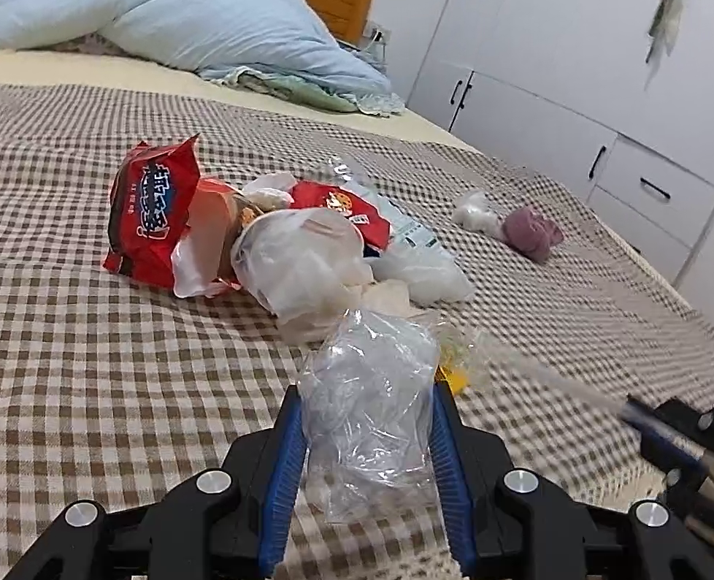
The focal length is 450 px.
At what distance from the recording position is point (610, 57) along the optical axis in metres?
1.23

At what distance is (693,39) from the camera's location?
937 millimetres

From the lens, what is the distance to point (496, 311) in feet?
1.38

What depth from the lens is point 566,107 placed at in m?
1.43

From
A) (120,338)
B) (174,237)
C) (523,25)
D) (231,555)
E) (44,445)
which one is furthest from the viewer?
(523,25)

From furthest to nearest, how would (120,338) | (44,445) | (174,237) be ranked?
1. (174,237)
2. (120,338)
3. (44,445)

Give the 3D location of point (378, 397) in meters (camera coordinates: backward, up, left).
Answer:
(-0.112, -0.027, -0.005)

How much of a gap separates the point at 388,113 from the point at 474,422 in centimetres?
114.4

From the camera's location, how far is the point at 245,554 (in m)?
0.06

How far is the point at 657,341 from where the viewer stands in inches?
19.46

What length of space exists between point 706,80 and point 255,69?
130.5 cm

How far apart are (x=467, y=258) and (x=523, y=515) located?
0.46m

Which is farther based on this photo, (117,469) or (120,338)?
(120,338)

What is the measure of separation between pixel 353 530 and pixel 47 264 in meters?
0.23

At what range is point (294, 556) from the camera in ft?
0.51

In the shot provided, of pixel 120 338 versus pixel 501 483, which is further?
pixel 120 338

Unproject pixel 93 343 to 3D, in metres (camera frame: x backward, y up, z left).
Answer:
(-0.205, -0.028, 0.138)

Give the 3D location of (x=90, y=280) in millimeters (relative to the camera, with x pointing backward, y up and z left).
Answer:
(-236, 6, 160)

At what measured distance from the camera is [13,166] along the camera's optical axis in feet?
1.04

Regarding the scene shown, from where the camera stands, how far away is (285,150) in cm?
65.8

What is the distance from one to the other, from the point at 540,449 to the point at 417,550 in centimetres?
12.3

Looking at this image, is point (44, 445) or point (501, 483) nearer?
point (501, 483)

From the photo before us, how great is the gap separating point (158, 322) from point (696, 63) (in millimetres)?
1522
